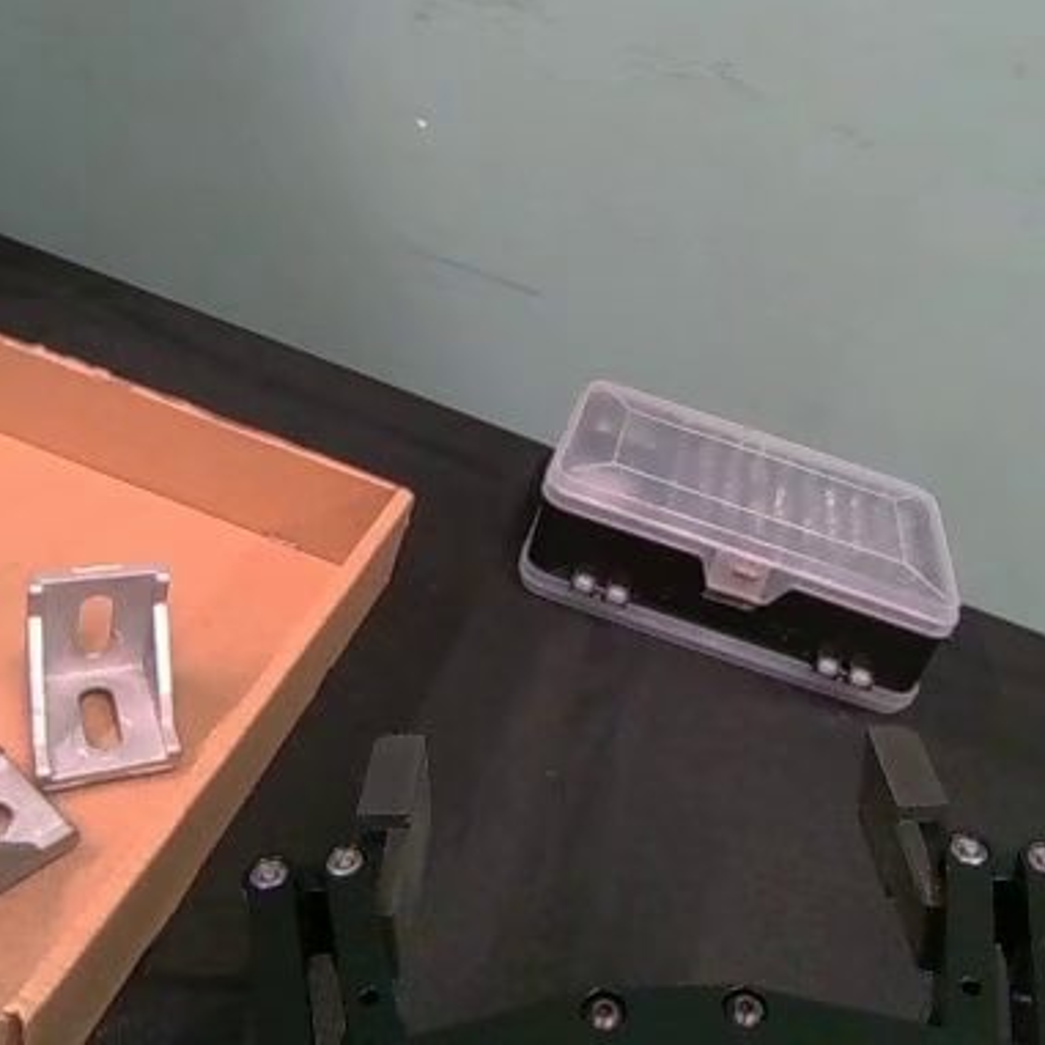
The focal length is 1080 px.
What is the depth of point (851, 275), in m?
0.693
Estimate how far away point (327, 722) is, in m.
0.321
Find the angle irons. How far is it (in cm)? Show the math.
Pixel: (102, 670)
Opposite edges: (94, 570), (108, 780)
Size in the image = √((108 - 94)² + (780 - 570)²) = 210 px
Actual size ≈ 5.5 cm
Distance from the camera = focal length × actual size / size in the image = 1080 × 5.5 / 210 = 28.3 cm
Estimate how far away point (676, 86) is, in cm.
67.4
